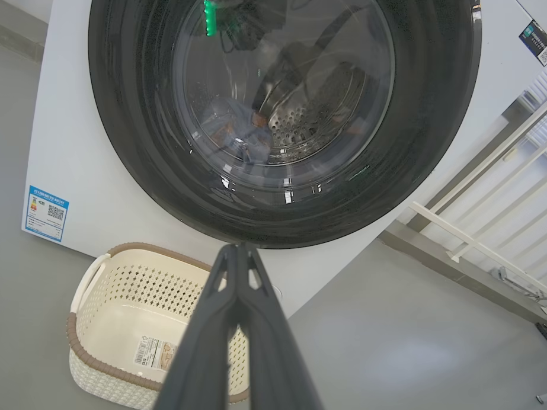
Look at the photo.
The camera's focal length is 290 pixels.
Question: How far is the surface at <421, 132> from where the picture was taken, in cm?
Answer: Depth: 37.4 centimetres.

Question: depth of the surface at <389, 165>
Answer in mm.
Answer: I'd say 399 millimetres.

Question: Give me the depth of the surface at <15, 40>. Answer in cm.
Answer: It's about 78.9 centimetres away.

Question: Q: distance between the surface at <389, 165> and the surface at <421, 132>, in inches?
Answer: That's roughly 2.2 inches.

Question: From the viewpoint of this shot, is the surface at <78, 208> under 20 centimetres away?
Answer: No.

